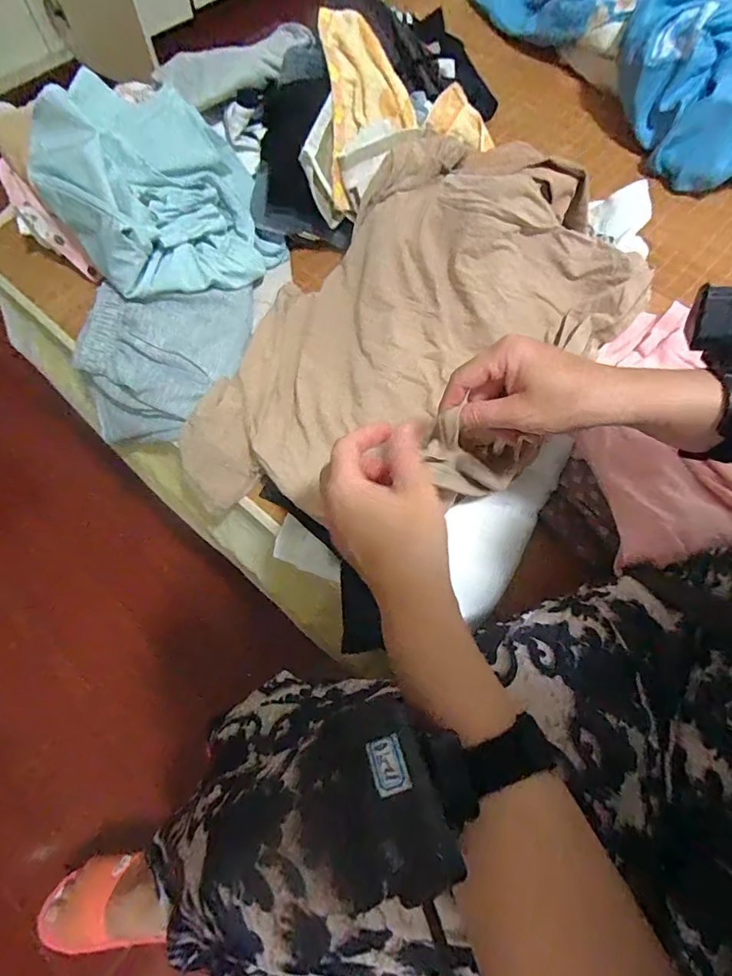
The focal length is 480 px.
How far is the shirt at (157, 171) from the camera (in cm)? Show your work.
Endpoints: (81, 68), (250, 285)
True size ≈ 34.6 cm
Size in the image = √((250 − 81)² + (285 − 68)²) = 275 px
Distance = focal length × true size / size in the image = 480 × 34.6 / 275 = 60.4 cm
